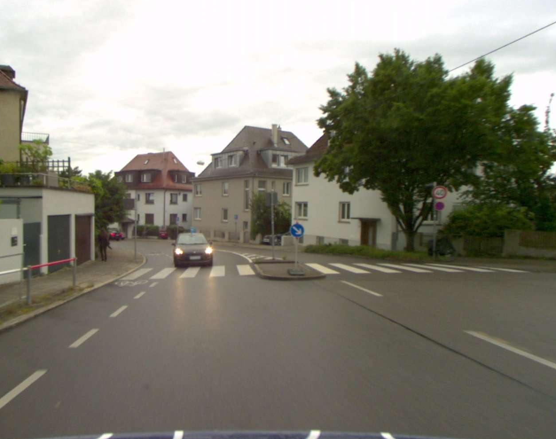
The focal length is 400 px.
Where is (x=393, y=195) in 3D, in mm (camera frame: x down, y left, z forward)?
(-1186, -5394, 22472)

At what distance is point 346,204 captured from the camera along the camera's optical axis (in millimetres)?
33581

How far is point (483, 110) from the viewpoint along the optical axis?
61.5 ft

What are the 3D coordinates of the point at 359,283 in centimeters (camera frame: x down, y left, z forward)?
(178, -206, 1201)

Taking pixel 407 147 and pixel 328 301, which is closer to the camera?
pixel 328 301

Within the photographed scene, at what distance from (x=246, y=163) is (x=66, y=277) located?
33188 millimetres

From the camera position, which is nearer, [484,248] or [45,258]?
[45,258]

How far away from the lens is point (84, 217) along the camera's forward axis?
15.7 metres

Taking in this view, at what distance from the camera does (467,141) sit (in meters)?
20.3

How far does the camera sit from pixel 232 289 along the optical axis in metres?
10.9

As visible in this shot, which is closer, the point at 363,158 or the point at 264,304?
the point at 264,304

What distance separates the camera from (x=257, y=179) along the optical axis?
4355cm

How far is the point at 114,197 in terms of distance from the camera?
2172 cm

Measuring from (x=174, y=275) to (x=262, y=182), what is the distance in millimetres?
32023

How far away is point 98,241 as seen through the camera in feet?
63.2

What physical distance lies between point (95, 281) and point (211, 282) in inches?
152

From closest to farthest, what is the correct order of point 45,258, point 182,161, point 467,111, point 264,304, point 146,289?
1. point 264,304
2. point 146,289
3. point 45,258
4. point 467,111
5. point 182,161

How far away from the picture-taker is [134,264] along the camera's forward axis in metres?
18.3

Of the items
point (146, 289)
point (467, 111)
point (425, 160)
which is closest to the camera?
point (146, 289)

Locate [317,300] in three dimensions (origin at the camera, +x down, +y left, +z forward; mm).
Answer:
(1773, -726, 9175)

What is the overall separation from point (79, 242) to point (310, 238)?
23147 mm

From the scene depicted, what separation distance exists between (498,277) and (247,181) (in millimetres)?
32717

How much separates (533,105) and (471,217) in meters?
11.4
